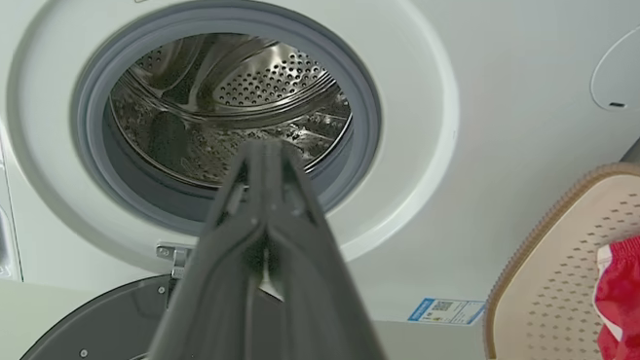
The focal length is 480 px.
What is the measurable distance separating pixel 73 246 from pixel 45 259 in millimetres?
50

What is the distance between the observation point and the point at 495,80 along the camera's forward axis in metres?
0.50

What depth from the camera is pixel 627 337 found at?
0.47m

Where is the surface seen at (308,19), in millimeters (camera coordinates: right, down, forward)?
(-12, -152, 451)

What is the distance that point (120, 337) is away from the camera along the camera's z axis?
586 millimetres

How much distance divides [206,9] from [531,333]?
52.7 centimetres

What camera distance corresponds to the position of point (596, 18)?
0.47 metres

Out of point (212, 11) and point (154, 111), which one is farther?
point (154, 111)

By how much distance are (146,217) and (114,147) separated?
108mm

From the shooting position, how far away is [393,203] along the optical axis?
642 mm

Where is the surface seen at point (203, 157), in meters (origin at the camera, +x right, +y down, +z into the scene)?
(-0.192, -0.036, 0.776)

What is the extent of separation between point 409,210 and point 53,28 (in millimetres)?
458

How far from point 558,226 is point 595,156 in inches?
4.44

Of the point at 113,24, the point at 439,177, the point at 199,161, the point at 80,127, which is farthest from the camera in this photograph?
the point at 199,161

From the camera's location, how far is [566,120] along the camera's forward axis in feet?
1.82

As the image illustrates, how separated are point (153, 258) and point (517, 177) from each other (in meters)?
0.48

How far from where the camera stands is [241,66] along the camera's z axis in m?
0.88

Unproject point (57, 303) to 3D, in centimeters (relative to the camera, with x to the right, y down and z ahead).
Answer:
(-66.2, 31.4, 118.6)

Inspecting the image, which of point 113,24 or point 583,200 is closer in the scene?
point 113,24

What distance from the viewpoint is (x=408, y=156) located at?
1.922 feet

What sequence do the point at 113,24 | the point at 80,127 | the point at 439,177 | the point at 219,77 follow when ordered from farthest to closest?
the point at 219,77 > the point at 439,177 > the point at 80,127 > the point at 113,24

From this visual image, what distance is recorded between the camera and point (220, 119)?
0.91m

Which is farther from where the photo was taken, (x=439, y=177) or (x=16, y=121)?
(x=439, y=177)
